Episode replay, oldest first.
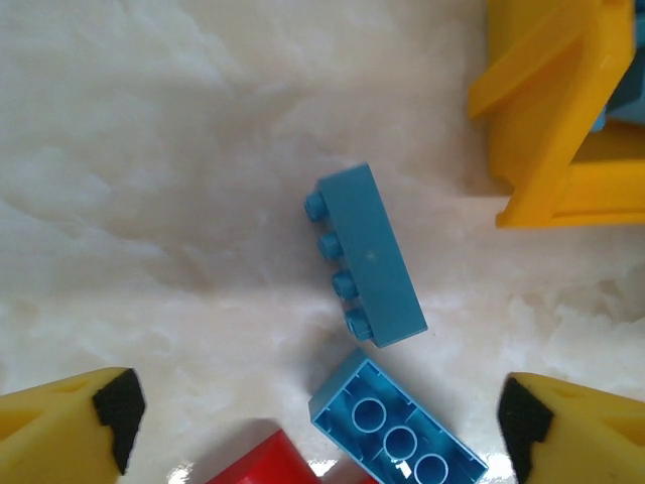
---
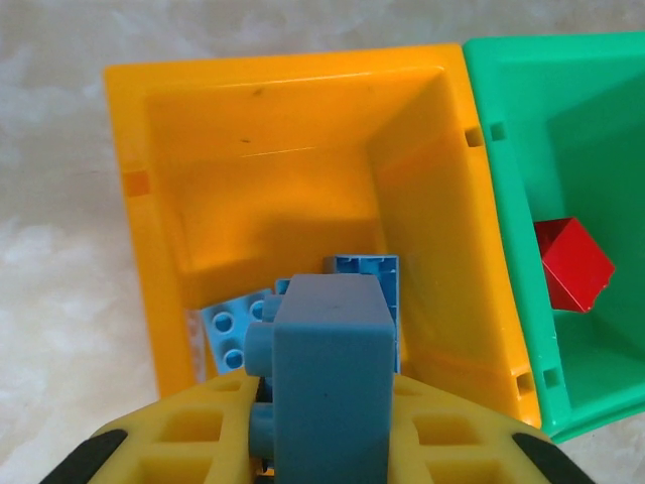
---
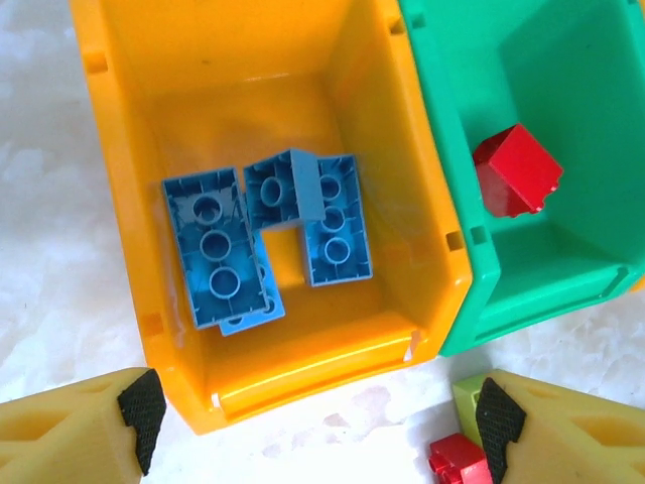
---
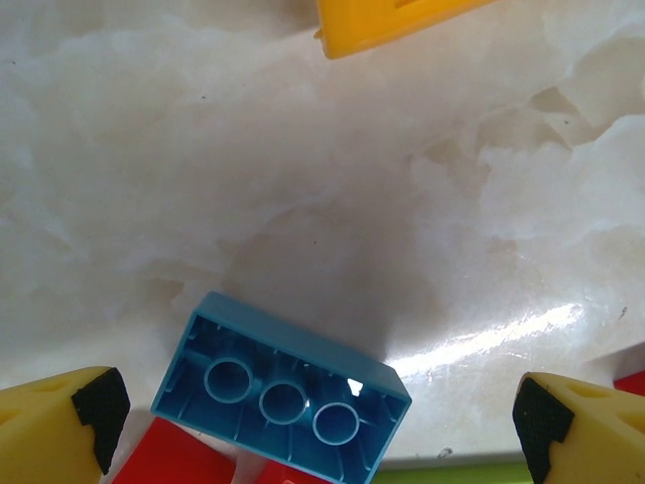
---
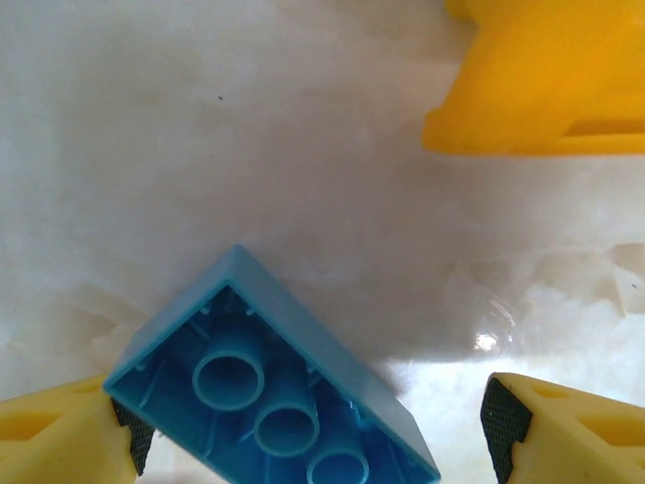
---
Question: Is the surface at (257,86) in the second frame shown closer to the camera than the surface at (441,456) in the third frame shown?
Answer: Yes.

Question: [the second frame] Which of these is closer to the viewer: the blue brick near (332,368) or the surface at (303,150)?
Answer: blue brick near (332,368)

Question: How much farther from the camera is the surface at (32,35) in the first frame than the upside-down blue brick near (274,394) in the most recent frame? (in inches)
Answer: 3

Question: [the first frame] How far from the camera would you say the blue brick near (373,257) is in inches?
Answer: 5

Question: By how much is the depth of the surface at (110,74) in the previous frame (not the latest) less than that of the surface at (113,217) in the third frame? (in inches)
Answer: 3

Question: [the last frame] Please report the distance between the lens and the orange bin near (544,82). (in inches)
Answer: 2

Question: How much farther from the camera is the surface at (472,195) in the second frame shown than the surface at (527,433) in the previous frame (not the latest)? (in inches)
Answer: 2

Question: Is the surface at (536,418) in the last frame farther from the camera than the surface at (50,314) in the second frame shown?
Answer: No.

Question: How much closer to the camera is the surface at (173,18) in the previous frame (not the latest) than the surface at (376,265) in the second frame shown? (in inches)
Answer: 3

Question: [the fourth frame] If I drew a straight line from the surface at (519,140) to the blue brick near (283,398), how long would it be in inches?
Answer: 4

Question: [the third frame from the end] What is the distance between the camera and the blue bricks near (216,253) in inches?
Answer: 7

